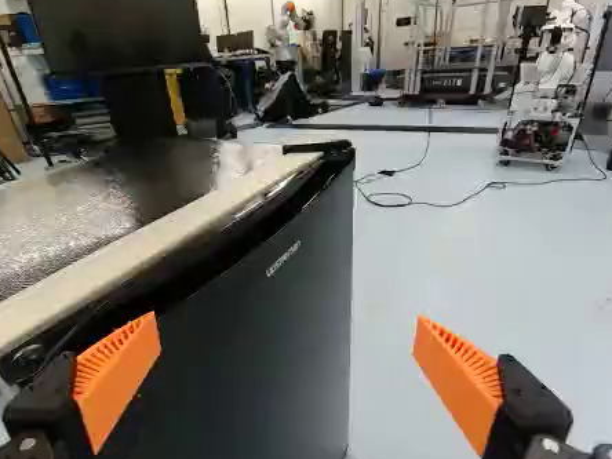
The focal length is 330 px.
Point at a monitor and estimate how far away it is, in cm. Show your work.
Position in the image: (112, 14)
Edges: (36, 23), (196, 5)
Span in pixels = √((196 - 36)² + (23 - 5)²) = 161 px
Real span ≈ 158.5 cm
Distance = focal length × real span / span in pixels = 330 × 158.5 / 161 = 324.9 cm
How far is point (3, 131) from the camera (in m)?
3.937
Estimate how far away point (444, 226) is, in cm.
193.7
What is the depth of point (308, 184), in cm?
42.0
